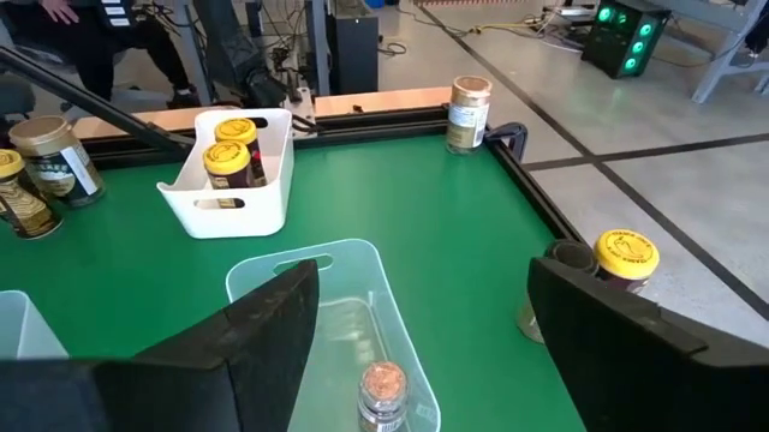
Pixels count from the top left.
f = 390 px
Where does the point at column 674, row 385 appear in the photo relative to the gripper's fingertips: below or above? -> below
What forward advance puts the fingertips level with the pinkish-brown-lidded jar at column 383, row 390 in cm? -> 13.3cm
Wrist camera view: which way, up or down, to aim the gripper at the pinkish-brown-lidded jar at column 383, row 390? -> down
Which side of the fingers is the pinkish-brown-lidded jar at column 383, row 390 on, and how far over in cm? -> left 1.0cm
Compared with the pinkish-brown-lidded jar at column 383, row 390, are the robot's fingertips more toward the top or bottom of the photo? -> top
